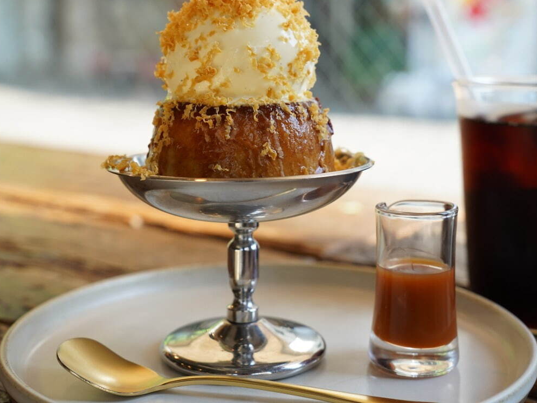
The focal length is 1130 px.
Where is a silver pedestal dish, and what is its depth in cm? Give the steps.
Location: (243, 319)
Edges: (238, 178), (246, 375)
Apparent size = √((246 − 238)² + (375 − 178)²) = 197 px
Actual size ≈ 7.0 cm
Distance = focal length × actual size / apparent size = 1130 × 7.0 / 197 = 40.2 cm
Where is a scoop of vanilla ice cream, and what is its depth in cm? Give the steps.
Location: (239, 45)
Edges: (162, 48), (317, 40)
Apparent size = √((317 − 162)² + (48 − 40)²) = 155 px
Actual size ≈ 5.8 cm
Distance = focal length × actual size / apparent size = 1130 × 5.8 / 155 = 42.3 cm
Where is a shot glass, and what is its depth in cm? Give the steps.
Location: (415, 288)
Edges: (414, 375), (417, 200)
Apparent size = √((417 − 414)² + (375 − 200)²) = 175 px
Actual size ≈ 6.1 cm
Distance = focal length × actual size / apparent size = 1130 × 6.1 / 175 = 39.4 cm
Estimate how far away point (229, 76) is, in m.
0.413
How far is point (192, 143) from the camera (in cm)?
40.9
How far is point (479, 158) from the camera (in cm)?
44.8
